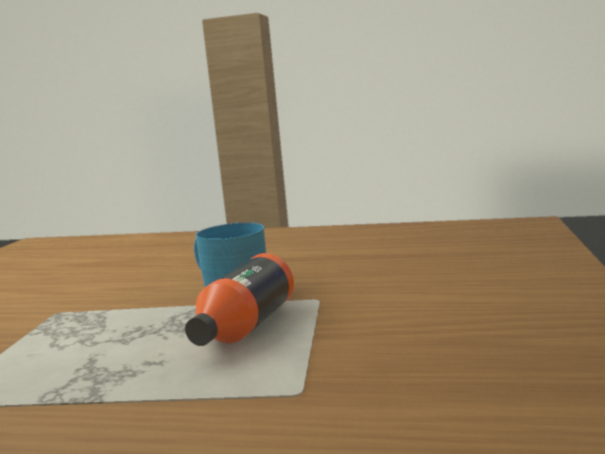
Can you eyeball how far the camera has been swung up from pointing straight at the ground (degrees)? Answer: 77
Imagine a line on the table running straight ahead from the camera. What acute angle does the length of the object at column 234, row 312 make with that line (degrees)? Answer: 24
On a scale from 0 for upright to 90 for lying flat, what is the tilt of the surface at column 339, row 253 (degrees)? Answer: 90
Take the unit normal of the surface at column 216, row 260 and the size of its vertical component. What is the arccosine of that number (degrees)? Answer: 89
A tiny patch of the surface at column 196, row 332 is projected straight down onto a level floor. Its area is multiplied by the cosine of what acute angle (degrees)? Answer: 90
